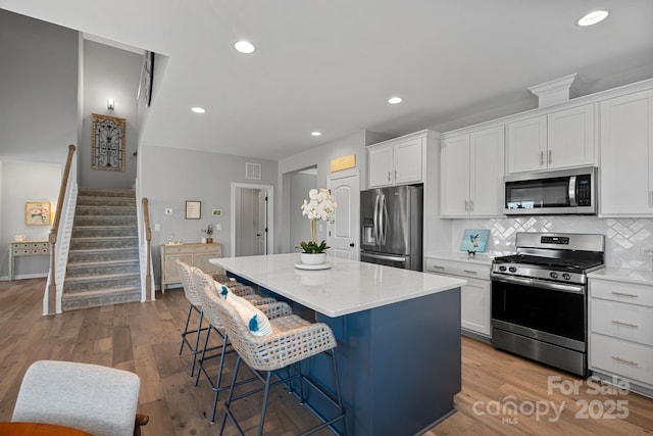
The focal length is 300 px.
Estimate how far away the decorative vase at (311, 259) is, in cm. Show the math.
Edges: (300, 259), (325, 259)
Physical size ≈ 21.2 cm
Apparent size = 325 − 300 = 25 px
Distance = focal length × physical size / apparent size = 300 × 21.2 / 25 = 254.4 cm
